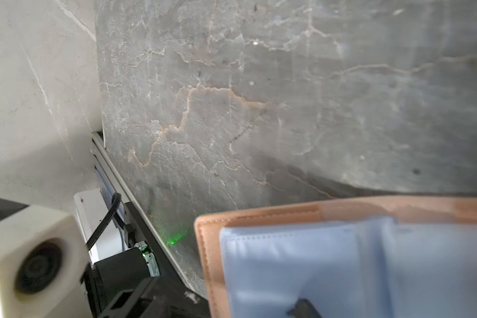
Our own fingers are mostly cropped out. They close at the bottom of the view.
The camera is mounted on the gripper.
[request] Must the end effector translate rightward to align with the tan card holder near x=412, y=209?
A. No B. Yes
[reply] B
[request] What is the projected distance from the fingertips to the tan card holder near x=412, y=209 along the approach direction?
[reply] 8 millimetres
